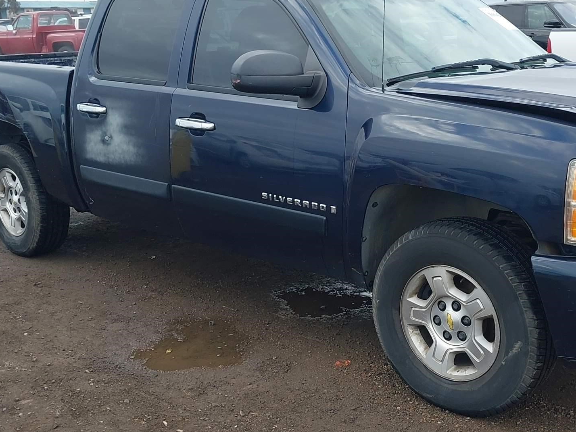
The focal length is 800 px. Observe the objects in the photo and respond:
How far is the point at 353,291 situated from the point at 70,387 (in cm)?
183

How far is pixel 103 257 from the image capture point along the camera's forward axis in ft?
19.5

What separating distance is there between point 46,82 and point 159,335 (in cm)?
188

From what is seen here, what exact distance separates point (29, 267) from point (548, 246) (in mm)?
3975

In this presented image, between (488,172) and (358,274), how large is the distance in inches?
37.9

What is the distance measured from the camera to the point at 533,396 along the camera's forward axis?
139 inches

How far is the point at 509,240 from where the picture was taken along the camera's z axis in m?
3.10

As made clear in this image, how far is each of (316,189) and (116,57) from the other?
5.88 feet

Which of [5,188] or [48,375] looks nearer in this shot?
[48,375]

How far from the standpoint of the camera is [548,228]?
2.87 metres

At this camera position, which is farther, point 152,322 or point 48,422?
point 152,322

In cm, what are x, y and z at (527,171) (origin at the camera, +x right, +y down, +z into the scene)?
(89, -16, 290)

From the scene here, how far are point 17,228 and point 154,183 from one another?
74.2 inches

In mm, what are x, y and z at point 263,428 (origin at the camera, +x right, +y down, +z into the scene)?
(-99, 890, 3440)

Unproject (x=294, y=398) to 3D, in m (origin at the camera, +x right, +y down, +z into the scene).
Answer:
(0.03, 0.82, 3.68)

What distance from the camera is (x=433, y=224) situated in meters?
3.30

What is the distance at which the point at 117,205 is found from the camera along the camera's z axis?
16.1ft

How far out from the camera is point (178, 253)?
591 cm

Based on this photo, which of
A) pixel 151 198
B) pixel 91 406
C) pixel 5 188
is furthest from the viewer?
pixel 5 188

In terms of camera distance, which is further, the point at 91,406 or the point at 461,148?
the point at 91,406

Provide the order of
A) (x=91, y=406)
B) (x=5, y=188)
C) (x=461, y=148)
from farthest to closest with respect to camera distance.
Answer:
(x=5, y=188) → (x=91, y=406) → (x=461, y=148)

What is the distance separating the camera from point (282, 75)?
11.6ft

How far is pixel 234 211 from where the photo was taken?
162 inches
